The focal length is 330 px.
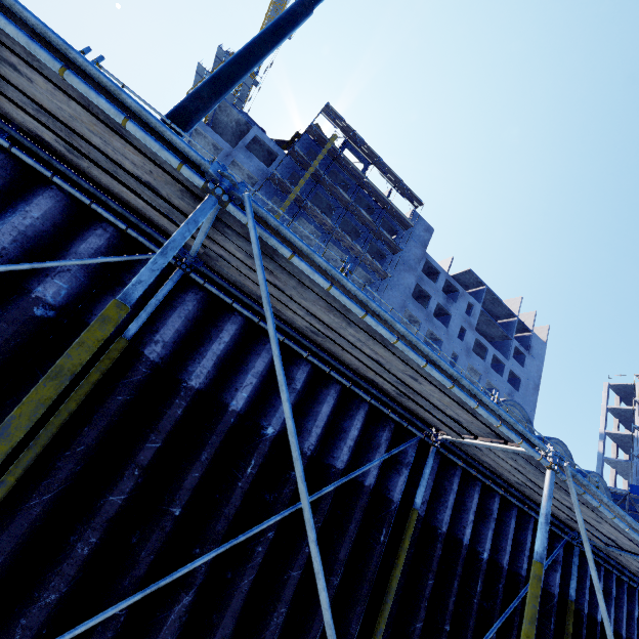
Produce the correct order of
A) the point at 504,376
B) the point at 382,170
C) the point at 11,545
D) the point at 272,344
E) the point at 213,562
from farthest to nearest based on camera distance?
the point at 504,376 > the point at 382,170 > the point at 213,562 > the point at 11,545 > the point at 272,344

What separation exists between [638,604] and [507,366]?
144ft

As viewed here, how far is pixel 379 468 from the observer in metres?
4.32

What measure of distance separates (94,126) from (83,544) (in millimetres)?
3238

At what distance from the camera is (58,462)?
2.69 meters

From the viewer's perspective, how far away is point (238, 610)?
3.15 m

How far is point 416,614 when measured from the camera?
416 centimetres

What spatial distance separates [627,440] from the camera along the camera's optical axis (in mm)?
48131

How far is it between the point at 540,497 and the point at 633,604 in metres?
4.85

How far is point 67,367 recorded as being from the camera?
1.51 metres

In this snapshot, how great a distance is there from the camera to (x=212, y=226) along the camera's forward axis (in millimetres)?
2689

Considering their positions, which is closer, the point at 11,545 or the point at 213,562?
the point at 11,545

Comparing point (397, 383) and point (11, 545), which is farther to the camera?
point (397, 383)

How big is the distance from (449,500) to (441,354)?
123ft

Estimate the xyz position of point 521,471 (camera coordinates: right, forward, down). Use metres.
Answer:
(2.69, 4.38, 2.02)

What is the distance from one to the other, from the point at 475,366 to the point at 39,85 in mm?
46893

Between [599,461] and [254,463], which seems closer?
[254,463]

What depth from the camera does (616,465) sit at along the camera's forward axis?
1852 inches

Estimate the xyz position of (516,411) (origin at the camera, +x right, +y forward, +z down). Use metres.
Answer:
(4.15, 6.92, 1.93)

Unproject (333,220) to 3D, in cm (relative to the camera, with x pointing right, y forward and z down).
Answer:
(147, 3512, -1062)

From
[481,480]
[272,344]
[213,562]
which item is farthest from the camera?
[481,480]

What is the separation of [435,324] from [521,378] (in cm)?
1833

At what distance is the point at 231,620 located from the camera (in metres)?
3.11
